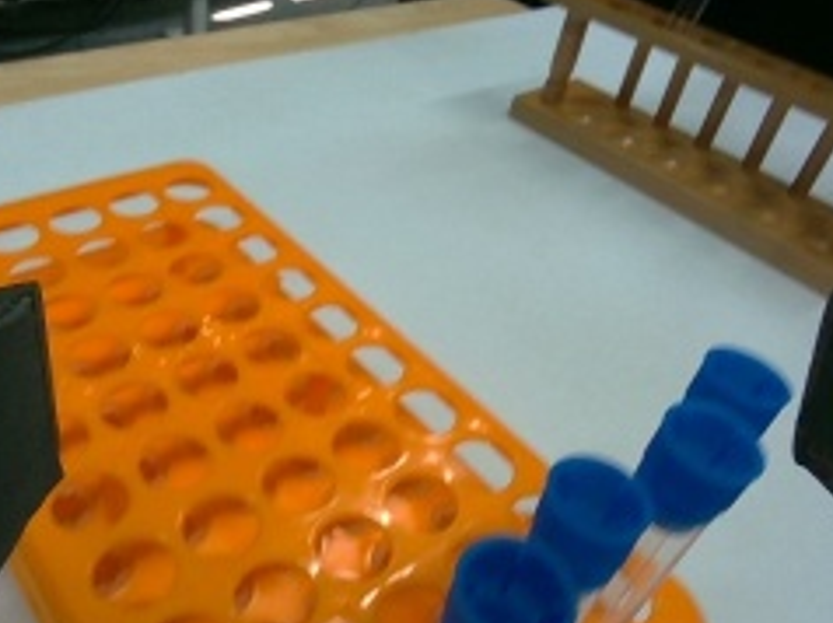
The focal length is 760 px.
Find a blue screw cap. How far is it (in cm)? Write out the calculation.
Pixel: (701, 467)
Opposite edges: (660, 431), (732, 502)
Size in pixels = sqrt((732 - 660)**2 + (502 - 431)**2) = 101 px
True size ~ 1.5 cm
Depth = focal length * true size / size in pixels = 760 * 1.5 / 101 = 11.3 cm
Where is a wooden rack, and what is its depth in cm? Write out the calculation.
Pixel: (764, 211)
Opposite edges: (717, 229), (785, 60)
Size in pixels = sqrt((785 - 717)**2 + (229 - 60)**2) = 182 px
True size ~ 8.9 cm
Depth = focal length * true size / size in pixels = 760 * 8.9 / 182 = 37.2 cm
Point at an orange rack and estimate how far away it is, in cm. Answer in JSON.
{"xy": [295, 470], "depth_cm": 19.9}
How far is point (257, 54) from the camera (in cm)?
57.0
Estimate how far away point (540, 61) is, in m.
0.58
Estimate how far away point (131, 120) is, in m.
0.43
